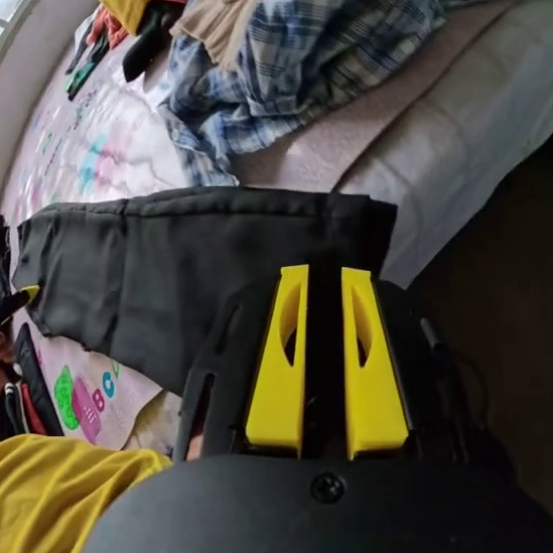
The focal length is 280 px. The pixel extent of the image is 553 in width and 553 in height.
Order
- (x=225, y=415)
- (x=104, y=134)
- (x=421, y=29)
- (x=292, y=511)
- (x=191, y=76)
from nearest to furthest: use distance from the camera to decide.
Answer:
(x=292, y=511)
(x=225, y=415)
(x=421, y=29)
(x=191, y=76)
(x=104, y=134)

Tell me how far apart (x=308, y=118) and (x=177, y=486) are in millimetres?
269

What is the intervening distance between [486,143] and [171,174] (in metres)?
0.347

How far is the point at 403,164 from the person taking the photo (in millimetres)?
202

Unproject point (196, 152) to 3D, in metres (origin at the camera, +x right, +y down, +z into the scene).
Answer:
(-0.091, -0.134, 0.290)

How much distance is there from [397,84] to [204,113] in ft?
0.698

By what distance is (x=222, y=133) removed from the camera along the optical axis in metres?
0.263

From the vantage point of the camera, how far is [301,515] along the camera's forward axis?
0.132 ft

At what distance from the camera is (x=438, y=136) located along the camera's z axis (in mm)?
189

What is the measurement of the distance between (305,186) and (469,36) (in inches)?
8.76

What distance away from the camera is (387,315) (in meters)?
0.087

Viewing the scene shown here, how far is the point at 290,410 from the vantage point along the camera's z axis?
0.065 m

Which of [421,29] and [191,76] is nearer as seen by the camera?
[421,29]

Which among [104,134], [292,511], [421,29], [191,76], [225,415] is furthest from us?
[104,134]

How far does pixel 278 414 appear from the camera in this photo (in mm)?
64

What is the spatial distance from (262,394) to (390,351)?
1.50 inches

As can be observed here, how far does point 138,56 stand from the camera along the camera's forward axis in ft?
1.280

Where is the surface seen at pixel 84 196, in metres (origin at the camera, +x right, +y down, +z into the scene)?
(-0.365, -0.142, 0.456)

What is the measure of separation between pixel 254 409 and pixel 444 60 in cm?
29.5

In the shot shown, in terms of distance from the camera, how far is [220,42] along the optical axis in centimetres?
23.2

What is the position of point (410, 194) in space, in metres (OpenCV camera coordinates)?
(0.107, -0.067, 0.205)

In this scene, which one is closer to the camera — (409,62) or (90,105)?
(409,62)

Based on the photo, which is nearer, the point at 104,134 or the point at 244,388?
the point at 244,388
